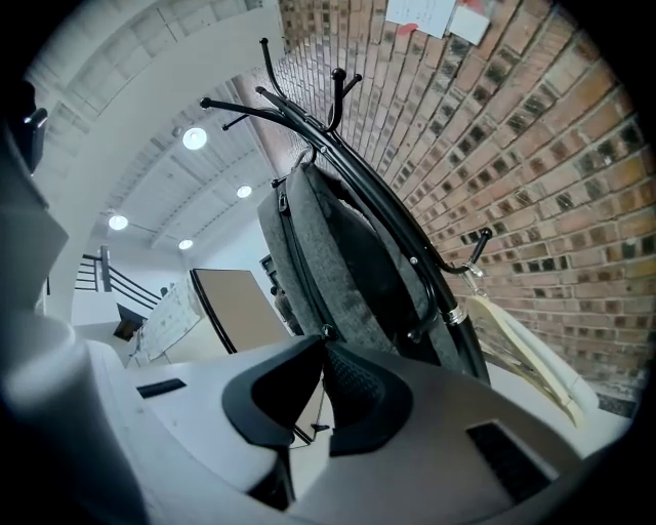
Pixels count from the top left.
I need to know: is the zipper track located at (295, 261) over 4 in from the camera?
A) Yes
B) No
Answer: A)
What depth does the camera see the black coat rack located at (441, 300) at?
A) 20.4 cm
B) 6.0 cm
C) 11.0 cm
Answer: A)
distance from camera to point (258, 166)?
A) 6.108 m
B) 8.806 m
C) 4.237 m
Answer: C)
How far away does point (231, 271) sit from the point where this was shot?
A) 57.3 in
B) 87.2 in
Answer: A)
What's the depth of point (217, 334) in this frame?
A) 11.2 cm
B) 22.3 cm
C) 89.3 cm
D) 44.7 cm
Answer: C)
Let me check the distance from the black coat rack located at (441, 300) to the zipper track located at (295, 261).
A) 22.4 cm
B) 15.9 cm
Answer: A)
